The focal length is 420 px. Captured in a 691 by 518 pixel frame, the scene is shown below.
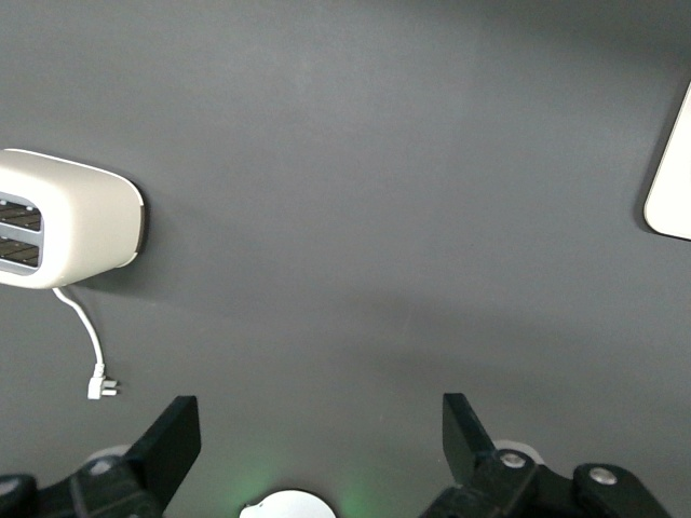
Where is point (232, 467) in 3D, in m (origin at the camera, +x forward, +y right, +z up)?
(0.692, -0.193, -0.340)

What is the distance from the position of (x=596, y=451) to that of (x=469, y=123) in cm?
53.2

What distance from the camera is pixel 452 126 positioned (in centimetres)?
55.1

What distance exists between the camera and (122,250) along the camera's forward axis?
562mm

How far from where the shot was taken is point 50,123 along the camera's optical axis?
585 mm

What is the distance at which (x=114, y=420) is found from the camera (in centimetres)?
68.8

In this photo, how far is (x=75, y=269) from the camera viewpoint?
48.1 cm

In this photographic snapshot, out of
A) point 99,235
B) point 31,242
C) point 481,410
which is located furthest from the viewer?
point 481,410

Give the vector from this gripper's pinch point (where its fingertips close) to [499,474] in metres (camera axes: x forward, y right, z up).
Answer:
(-0.064, 0.047, 0.011)

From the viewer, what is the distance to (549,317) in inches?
23.60

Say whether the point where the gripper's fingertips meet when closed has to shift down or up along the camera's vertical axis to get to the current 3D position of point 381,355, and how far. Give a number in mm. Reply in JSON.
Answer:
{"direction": "down", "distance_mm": 76}

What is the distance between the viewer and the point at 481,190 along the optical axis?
56.7cm

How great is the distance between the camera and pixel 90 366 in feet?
2.191

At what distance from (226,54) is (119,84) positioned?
0.156 m

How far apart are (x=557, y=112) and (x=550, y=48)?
0.262 feet

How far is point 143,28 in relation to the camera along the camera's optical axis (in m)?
0.550

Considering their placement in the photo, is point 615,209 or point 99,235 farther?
point 615,209

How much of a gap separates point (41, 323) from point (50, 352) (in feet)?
0.164

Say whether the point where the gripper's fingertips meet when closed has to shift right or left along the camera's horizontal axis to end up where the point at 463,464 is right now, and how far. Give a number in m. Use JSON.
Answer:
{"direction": "right", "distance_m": 0.044}

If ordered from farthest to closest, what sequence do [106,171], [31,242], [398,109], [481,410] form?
[481,410] → [106,171] → [398,109] → [31,242]

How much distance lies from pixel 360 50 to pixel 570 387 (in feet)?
1.856

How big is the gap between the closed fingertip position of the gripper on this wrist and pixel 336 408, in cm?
51.8

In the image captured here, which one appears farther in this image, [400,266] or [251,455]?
[251,455]

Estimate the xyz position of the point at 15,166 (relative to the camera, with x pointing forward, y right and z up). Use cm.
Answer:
(46.8, -37.6, 10.9)

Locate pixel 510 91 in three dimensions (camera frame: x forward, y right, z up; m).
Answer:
(0.537, 0.208, 0.223)

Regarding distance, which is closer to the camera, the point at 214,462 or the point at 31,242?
the point at 31,242

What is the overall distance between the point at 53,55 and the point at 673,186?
2.783 ft
